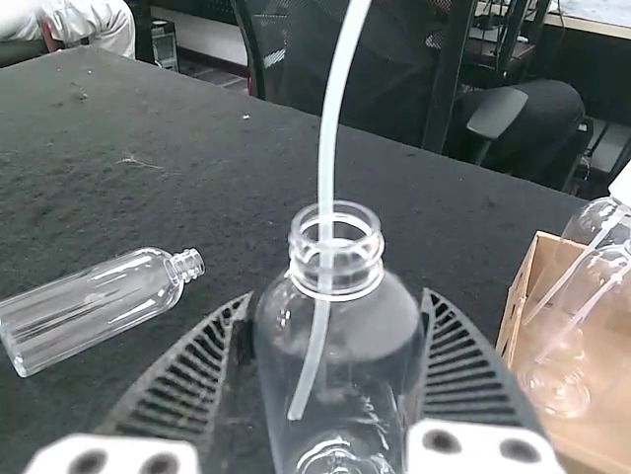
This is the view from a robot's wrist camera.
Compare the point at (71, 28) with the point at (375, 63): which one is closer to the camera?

The point at (375, 63)

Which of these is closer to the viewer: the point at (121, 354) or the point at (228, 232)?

The point at (121, 354)

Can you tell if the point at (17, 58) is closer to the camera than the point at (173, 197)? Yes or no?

No

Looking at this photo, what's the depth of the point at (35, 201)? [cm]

Approximately 36.4 cm

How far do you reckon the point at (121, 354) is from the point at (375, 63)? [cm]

Approximately 67.7 cm

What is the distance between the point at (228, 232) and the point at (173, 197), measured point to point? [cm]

Approximately 6.7 cm

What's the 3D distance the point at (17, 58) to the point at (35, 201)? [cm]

Approximately 120.0 cm

